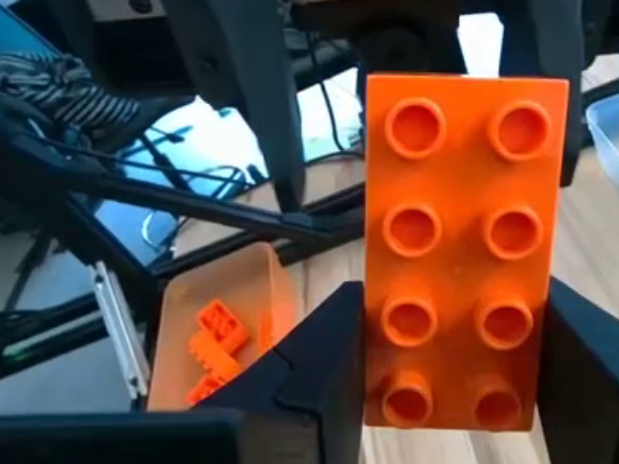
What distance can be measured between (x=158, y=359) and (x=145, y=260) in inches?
6.43

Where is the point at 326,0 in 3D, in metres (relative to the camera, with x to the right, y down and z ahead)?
(0.005, -0.067, 0.154)

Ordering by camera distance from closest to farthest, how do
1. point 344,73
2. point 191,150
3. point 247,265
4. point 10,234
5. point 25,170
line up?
1. point 25,170
2. point 247,265
3. point 344,73
4. point 191,150
5. point 10,234

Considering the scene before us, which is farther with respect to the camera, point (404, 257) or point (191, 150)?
point (191, 150)

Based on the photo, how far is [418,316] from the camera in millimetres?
90

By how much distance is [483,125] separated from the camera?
0.081 m

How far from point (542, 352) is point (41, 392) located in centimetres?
230.4

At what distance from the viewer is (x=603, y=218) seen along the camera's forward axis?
49.5 centimetres

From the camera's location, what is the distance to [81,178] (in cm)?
55.4

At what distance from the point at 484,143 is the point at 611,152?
48.5cm

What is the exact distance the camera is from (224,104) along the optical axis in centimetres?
16.1

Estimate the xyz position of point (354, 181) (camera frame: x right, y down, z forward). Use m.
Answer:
(0.062, -0.067, 0.705)

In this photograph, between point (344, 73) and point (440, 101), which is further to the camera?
point (344, 73)

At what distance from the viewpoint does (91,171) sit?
21.94 inches

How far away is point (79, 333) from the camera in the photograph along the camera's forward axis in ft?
2.354

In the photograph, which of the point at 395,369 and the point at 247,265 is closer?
the point at 395,369

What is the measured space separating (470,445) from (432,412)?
36.4 cm

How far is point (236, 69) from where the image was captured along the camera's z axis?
118 mm

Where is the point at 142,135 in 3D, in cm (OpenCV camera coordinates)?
(-54.1, -32.0, 185.0)

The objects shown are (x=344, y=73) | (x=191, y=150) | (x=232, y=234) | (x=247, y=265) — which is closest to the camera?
(x=247, y=265)

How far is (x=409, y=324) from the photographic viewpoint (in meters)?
0.090

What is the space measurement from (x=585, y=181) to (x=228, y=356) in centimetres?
41.4

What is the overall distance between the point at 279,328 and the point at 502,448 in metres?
0.224
